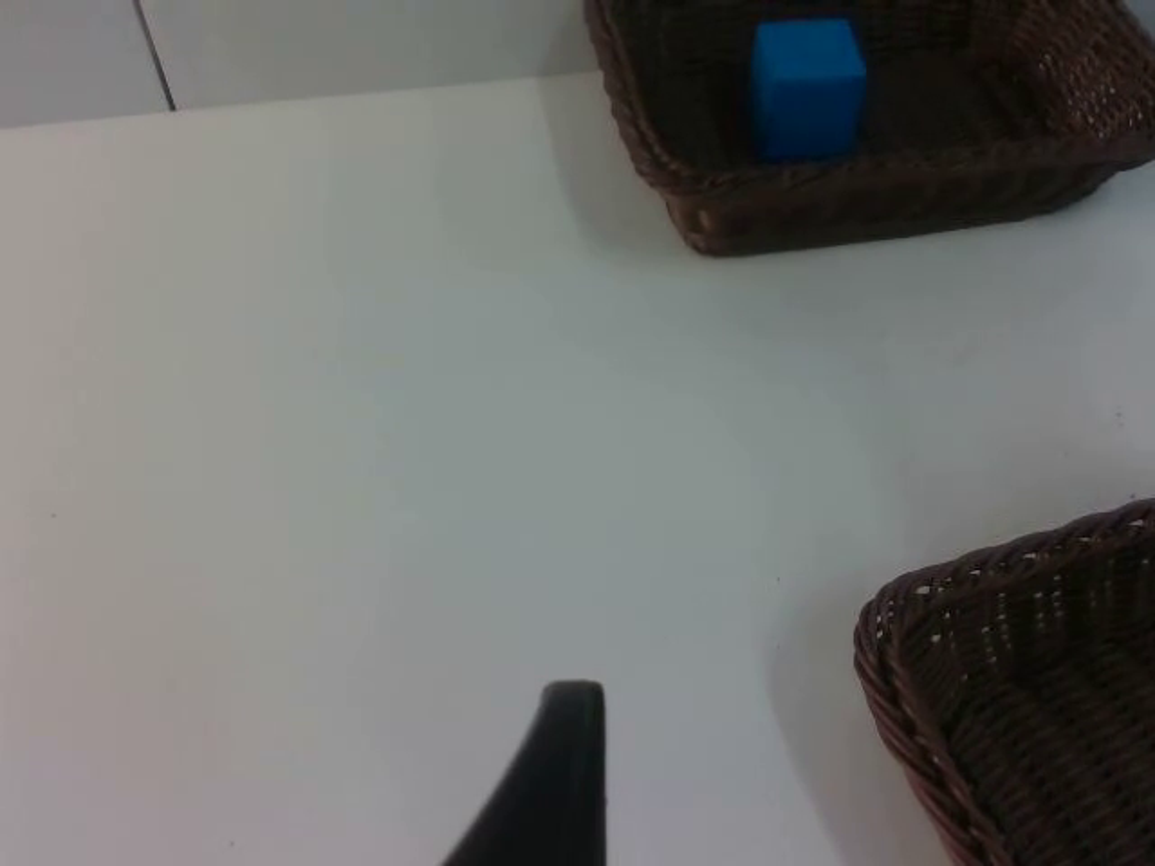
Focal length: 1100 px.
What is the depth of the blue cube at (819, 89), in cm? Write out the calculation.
Physical size: about 5.7 cm
Opposite edges: (751, 89), (863, 89)
Size in the image = 863 - 751 = 112 px
Depth = focal length * physical size / size in the image = 1100 * 5.7 / 112 = 56.0 cm
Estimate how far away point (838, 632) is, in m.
0.464
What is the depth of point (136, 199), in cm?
61.0
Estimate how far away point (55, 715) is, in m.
0.438
